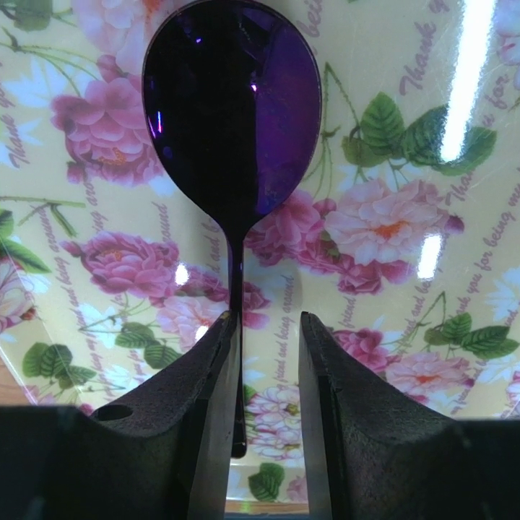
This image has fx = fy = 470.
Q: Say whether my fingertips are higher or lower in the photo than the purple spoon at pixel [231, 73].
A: lower
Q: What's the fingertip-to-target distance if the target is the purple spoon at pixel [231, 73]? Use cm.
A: 7.8 cm
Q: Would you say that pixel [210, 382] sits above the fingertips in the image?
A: no
